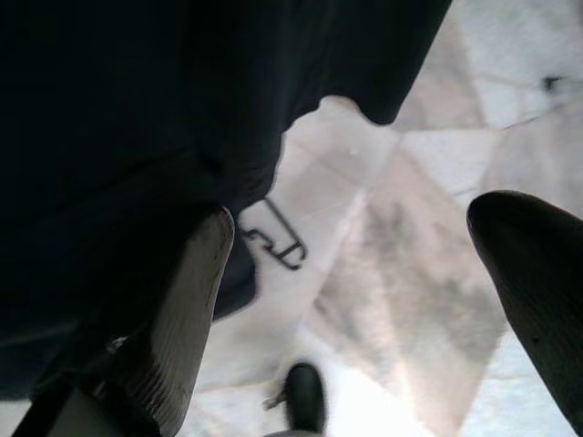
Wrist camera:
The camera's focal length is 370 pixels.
[request] Depth of the spot at pixel (558, 253) from the viewer in inches? Number only.
[reply] 2.8
[request] I'm trying to figure out if the spot at pixel (343, 289) or the spot at pixel (550, 60) is closer to the camera. Which?
[reply] spot at pixel (343, 289)
[request] How much is the distance from the spot at pixel (381, 328) to the spot at pixel (343, 289) in inches? Number only.
[reply] 3.6
[request] Distance between the spot at pixel (550, 60) and the spot at pixel (406, 327) please
In inches, please. Number only.
[reply] 26.6
